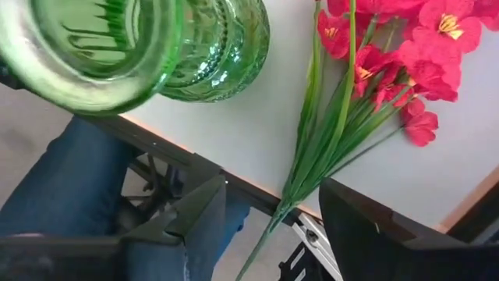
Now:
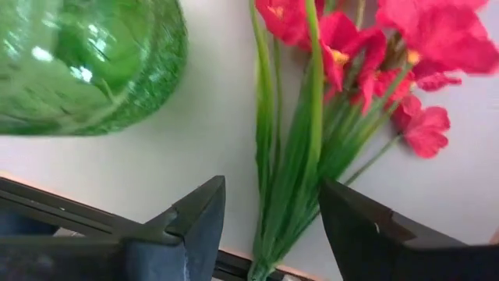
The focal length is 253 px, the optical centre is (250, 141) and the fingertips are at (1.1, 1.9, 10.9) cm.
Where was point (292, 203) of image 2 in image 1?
[317, 163]
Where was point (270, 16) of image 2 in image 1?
[325, 35]
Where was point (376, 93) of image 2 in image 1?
[386, 99]
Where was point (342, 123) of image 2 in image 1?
[362, 113]
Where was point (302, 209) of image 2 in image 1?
[324, 167]
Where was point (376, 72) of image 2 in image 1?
[390, 85]
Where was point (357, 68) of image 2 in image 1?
[377, 80]
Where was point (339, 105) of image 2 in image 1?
[362, 101]
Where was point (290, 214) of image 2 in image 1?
[314, 170]
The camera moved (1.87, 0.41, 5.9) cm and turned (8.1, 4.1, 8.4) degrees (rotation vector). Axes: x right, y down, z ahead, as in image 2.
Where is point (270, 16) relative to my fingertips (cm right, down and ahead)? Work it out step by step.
Match in image 1: (325, 35)
Lens distortion: small
Corrected for the turn = (325, 35) rotated by (-8.1, -4.1, -8.4) degrees = (290, 68)
Parallax in y = 68 - 16 = 52 px
Pixels from centre = 68 - 141 = -73 px
Depth = (focal length * move down - pixels from centre * move ahead) / parallax = (253 * 0.41 - (-73) * 5.9) / 52 = (103.73 - (-430.7)) / 52 = 534.43 / 52 = 10.3 cm
Right of the camera = (x - centre x) * depth / focal length = (270 - 250) * 10.3 / 253 = 0.8 cm
Down from the camera = (y - centre y) * depth / focal length = (16 - 141) * 10.3 / 253 = -5.1 cm
Offset = (right, down, depth) - fingertips = (0.8, -5.1, 10.3) - (1.1, 1.9, 10.9) = (-0.3, -7.0, -0.6) cm
Would the fingertips close on that exact spot? no
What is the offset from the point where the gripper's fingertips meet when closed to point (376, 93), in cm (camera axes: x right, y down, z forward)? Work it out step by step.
Match in image 1: (386, 99)
Lens distortion: small
Corrected for the turn = (386, 99) rotated by (-8.1, -4.1, -8.4) degrees = (357, 119)
Parallax in y = 119 - 93 = 26 px
Pixels from centre = 119 - 141 = -22 px
Depth = (focal length * move down - pixels from centre * move ahead) / parallax = (253 * 0.41 - (-22) * 5.9) / 26 = (103.73 - (-129.8)) / 26 = 233.53 / 26 = 9.0 cm
Right of the camera = (x - centre x) * depth / focal length = (376 - 250) * 9.0 / 253 = 4.5 cm
Down from the camera = (y - centre y) * depth / focal length = (93 - 141) * 9.0 / 253 = -1.7 cm
Offset = (right, down, depth) - fingertips = (4.5, -1.7, 9.0) - (1.1, 1.9, 10.9) = (3.4, -3.6, -1.9) cm
Would the fingertips close on that exact spot? no
